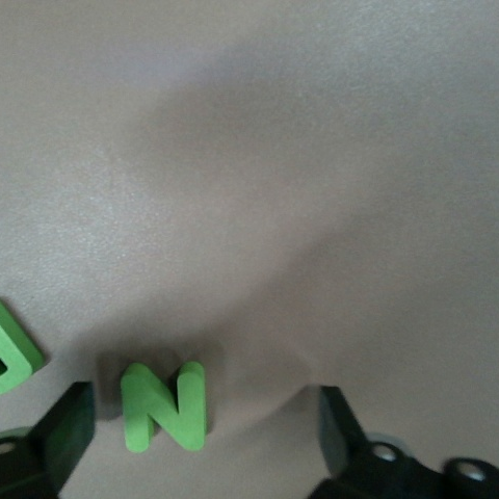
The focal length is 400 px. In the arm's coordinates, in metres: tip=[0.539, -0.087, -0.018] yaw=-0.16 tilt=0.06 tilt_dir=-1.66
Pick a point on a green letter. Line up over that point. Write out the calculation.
Green letter: at (149, 400)
Spot straight below the gripper: (206, 406)
Gap right in the image: about -0.019 m
Gap up in the image: about 0.013 m
Image right, in the arm's axes = (cos(yaw), sin(yaw)) = (cos(-0.16), sin(-0.16)) = (0.987, -0.159)
Image up, in the arm's axes = (-sin(yaw), cos(yaw)) = (0.159, 0.987)
Move = gap right * image right + gap up * image up = -0.019 * (0.987, -0.159) + 0.013 * (0.159, 0.987) = (-0.017, 0.016) m
New position = tip + move = (0.539, -0.087) + (-0.017, 0.016) = (0.522, -0.071) m
Length of the move = sqrt((-0.017)^2 + 0.016^2) = 0.023 m
Already lined up (within 0.02 m)? 0.023 >= 0.02, so no
